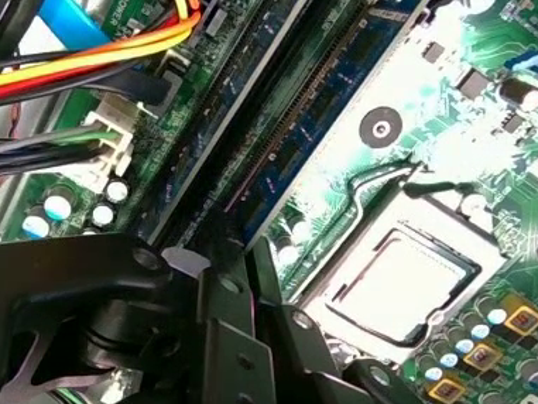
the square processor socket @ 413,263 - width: 5.5 cm.
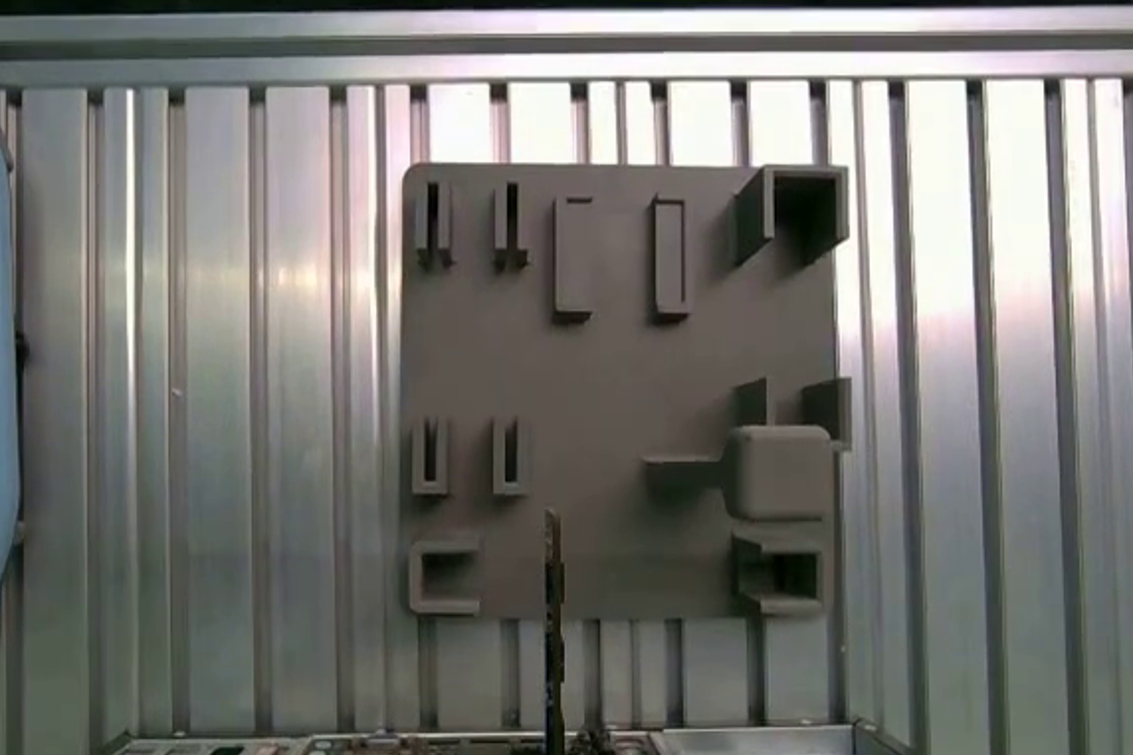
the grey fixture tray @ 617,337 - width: 19.7 cm.
